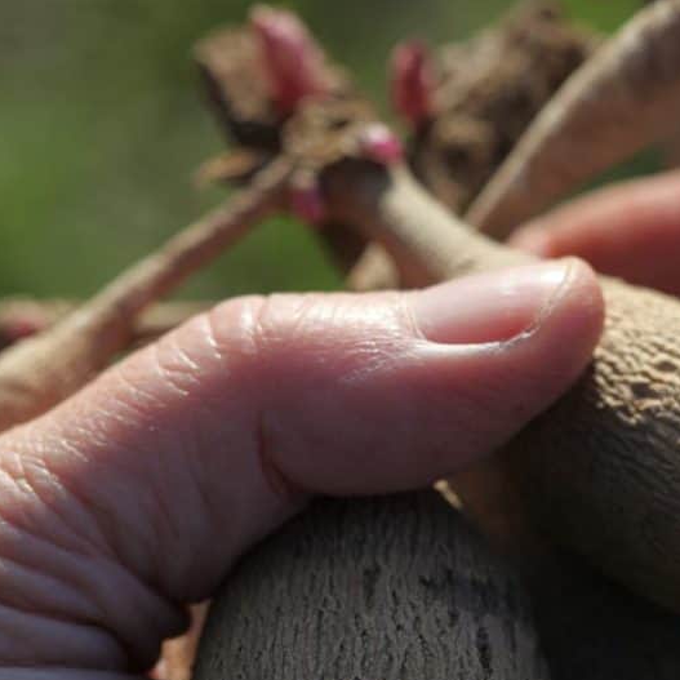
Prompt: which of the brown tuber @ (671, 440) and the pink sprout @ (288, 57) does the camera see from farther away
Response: The farther one is the pink sprout.

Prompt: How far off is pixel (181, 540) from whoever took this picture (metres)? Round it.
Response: Its depth is about 0.23 m.

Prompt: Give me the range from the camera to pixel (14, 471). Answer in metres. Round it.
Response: I'd estimate 0.22 m.

